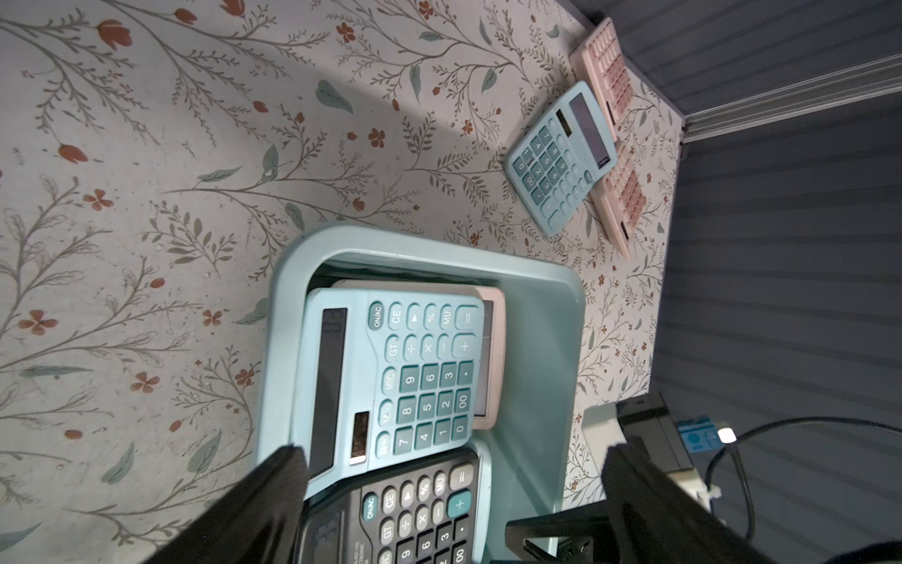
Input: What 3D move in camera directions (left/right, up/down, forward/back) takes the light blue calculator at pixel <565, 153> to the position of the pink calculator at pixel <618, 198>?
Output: 107 mm right / 35 mm down / 75 mm forward
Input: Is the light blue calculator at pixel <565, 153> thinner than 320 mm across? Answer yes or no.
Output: yes
